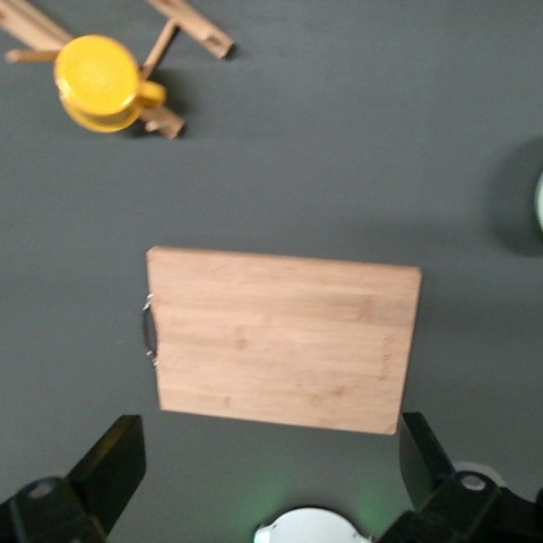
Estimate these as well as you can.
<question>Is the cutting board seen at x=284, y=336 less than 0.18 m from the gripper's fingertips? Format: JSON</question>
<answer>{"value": false}</answer>
